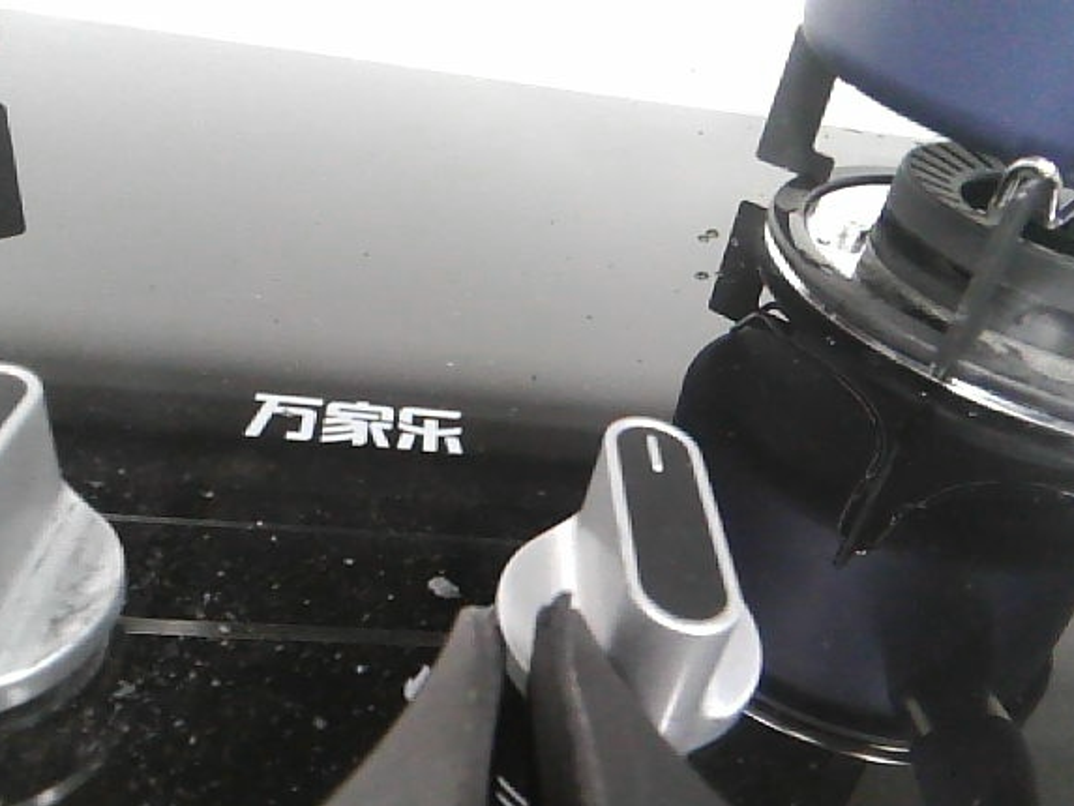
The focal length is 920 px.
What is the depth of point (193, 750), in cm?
14.3
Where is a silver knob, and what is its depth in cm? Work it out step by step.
Position in the image: (640, 561)
Endpoints: (547, 532), (755, 623)
Apparent size = sqrt((755 - 547)^2 + (623 - 532)^2) = 227 px
Real size ≈ 3.3 cm
Distance from the camera = focal length * real size / apparent size = 920 * 3.3 / 227 = 13.4 cm
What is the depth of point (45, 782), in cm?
13.6
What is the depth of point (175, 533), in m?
0.179
